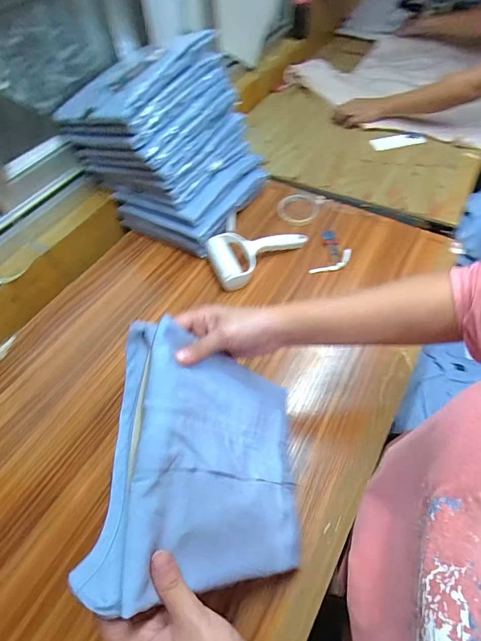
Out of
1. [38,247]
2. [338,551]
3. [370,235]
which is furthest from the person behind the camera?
[370,235]

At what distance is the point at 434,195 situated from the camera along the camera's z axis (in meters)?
0.774

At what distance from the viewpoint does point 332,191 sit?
798mm

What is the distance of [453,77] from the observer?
2.601ft

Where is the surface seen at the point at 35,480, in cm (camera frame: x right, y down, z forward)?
(-28.3, 22.1, 48.2)

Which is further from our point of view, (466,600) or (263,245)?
(263,245)

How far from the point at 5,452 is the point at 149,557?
14.92 inches

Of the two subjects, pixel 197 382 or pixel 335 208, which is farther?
pixel 335 208

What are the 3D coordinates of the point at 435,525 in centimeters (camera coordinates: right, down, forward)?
(12.3, 13.0, 22.1)

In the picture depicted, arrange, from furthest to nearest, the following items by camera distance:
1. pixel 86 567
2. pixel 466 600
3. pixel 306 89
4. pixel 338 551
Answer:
1. pixel 306 89
2. pixel 338 551
3. pixel 86 567
4. pixel 466 600

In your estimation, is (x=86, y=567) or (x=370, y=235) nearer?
(x=86, y=567)

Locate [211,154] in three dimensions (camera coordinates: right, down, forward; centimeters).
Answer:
(-5.6, -32.2, 67.8)

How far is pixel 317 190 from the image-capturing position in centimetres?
79.5

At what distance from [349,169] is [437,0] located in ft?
3.468

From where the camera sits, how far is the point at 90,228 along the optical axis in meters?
0.688

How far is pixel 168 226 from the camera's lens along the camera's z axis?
67.6 centimetres

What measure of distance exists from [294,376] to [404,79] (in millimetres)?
1094

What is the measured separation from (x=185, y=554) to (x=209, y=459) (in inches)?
2.85

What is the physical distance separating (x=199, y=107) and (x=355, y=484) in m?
0.674

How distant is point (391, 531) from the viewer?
1.040ft

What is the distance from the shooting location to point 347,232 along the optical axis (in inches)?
28.30

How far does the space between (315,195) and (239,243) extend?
0.247 meters

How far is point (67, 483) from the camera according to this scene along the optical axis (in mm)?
477
